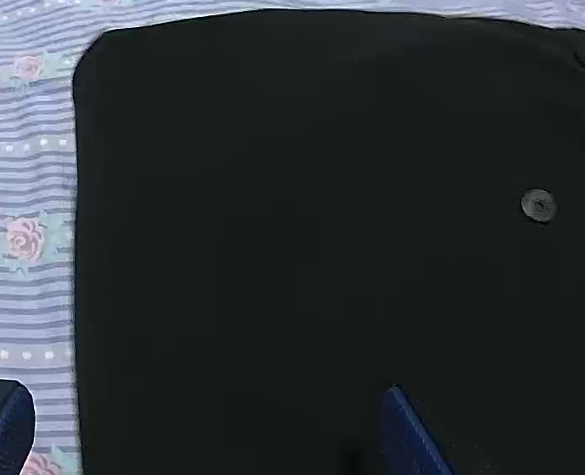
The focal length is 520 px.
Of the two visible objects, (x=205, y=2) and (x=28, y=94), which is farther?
(x=205, y=2)

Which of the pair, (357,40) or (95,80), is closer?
(95,80)

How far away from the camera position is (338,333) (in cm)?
18.4

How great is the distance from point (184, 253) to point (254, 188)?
0.128 feet

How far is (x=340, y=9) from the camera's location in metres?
0.274

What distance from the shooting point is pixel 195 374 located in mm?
173

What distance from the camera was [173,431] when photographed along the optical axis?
164 mm

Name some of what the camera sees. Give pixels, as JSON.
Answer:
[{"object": "round button", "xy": [540, 206]}]

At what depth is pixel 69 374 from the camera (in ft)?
0.598

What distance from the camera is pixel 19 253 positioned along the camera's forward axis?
19.9 centimetres

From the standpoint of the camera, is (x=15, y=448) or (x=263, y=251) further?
(x=263, y=251)

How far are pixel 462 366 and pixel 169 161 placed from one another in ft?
0.465

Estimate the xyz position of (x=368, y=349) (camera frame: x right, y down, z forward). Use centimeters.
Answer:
(2.8, 4.0, 18.3)

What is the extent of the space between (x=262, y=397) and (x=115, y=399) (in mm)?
51

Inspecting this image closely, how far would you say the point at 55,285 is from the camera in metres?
0.196

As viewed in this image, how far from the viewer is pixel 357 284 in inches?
7.65

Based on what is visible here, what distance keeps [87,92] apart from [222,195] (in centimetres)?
8.9

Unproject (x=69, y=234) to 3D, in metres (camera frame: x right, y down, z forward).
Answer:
(-0.094, -0.002, 0.205)
